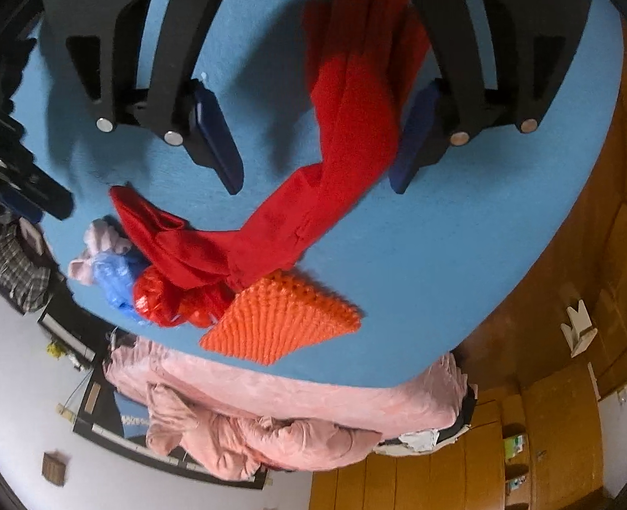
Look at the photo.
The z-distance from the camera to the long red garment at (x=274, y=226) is 15.2 centimetres.
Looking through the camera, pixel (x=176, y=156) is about 13.9 centimetres away.
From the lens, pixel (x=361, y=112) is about 9.1 centimetres away.
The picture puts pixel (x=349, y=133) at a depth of 9.8 centimetres.
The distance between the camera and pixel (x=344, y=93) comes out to 8.7 centimetres.
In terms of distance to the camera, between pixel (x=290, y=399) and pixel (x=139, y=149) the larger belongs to pixel (x=290, y=399).
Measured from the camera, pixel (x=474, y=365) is 158.2 centimetres away.
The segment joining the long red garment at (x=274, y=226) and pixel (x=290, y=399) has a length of 60.6 centimetres.
